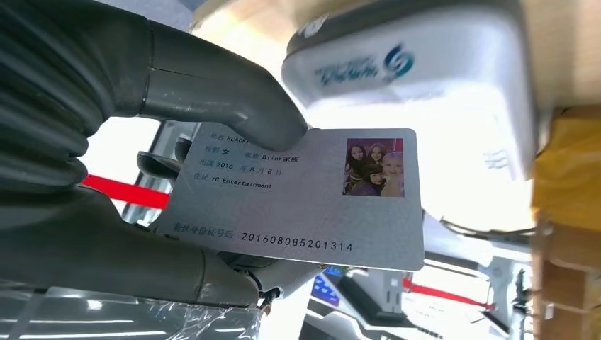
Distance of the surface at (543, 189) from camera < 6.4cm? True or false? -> False.
